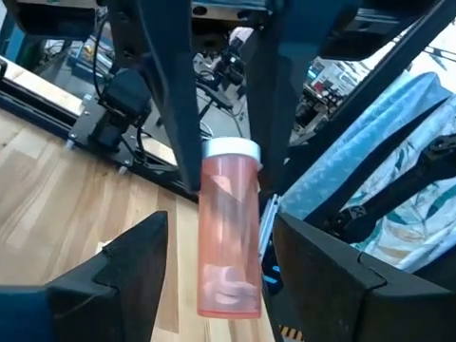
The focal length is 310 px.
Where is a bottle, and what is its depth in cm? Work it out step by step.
Location: (229, 286)
Endpoints: (229, 138), (229, 318)
Size in pixels = 318 - 138 = 180 px
Actual size: about 6.7 cm
Depth = focal length * actual size / size in pixels = 310 * 6.7 / 180 = 11.5 cm
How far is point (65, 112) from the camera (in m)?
0.608
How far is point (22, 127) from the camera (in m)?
0.532
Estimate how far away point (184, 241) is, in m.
0.556
